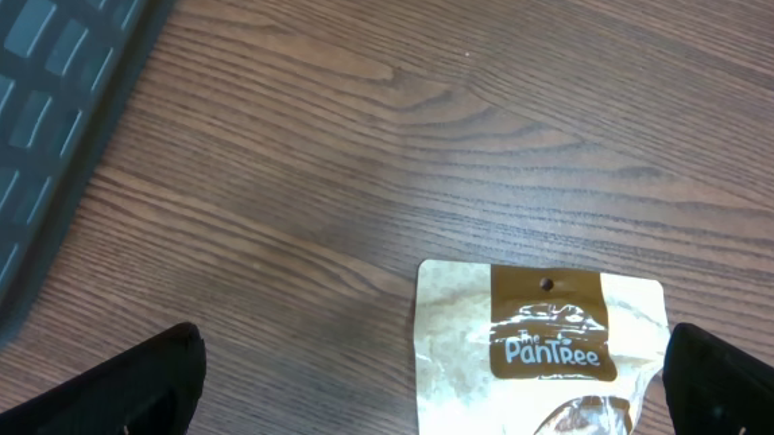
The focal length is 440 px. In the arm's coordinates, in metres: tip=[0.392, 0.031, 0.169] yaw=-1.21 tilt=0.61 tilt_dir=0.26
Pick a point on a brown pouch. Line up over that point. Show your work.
Brown pouch: pixel (541, 341)
Going straight down, the gripper lands at: (404, 290)
Error right in the picture ≈ 0.076 m
Error up in the picture ≈ -0.027 m
Picture right, in the arm's axes = (cos(yaw), sin(yaw)) = (cos(-1.21), sin(-1.21)) = (0.353, -0.936)
Picture up, in the arm's axes = (-sin(yaw), cos(yaw)) = (0.936, 0.353)
Move = error right * picture right + error up * picture up = 0.076 * (0.353, -0.936) + (-0.027) * (0.936, 0.353) = (0.002, -0.081) m
New position = tip + move = (0.392, 0.031) + (0.002, -0.081) = (0.394, -0.050) m
Distance to move = sqrt(0.002^2 + (-0.081)^2) = 0.081 m
Lined up to begin with (within 0.02 m)? 0.081 >= 0.02, so no
